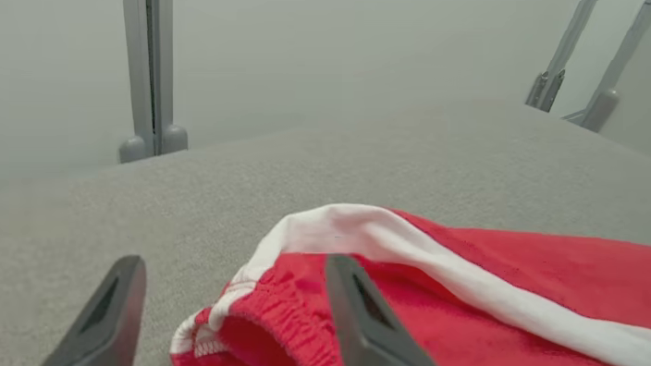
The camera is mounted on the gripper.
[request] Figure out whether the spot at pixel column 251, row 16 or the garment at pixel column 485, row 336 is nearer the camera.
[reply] The garment at pixel column 485, row 336
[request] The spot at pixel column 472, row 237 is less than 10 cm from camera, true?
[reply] No
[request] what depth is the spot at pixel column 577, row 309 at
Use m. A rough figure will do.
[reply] ~0.24 m
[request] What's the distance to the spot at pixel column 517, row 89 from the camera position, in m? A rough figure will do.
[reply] ~1.22 m
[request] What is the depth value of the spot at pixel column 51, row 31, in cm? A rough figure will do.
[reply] ~51 cm
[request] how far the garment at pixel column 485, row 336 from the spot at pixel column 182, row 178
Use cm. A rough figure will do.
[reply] ~25 cm
